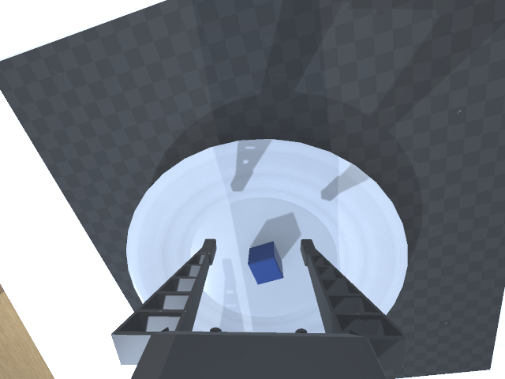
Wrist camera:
How far is the plate at (x=262, y=212) displaced sideways from the gripper fingers? Tell me briefly.
Answer: For the plate at (x=262, y=212): 0.4 centimetres to the right.
The cube at (x=265, y=263) — how far ahead of the fingertips along the approach axis? Tell me briefly.
Answer: 0.7 centimetres in the pointing direction.
Is point (x=353, y=261) at a distance of less than 7 centimetres from the tips of the gripper fingers? (Y/N)
Answer: N
